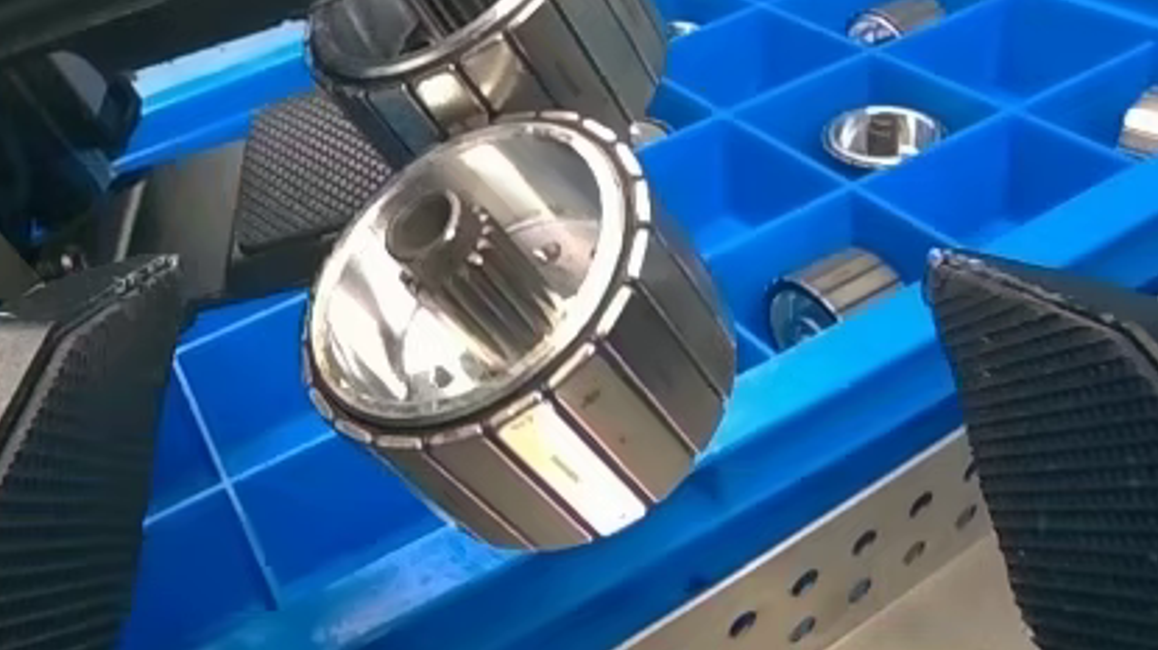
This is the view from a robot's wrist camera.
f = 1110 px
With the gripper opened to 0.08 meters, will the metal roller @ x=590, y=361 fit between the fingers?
yep
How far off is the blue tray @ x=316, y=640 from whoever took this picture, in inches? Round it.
7 inches
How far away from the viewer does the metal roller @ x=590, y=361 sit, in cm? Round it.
9 centimeters
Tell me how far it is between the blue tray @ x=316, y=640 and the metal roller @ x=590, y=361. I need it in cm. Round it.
11 centimeters
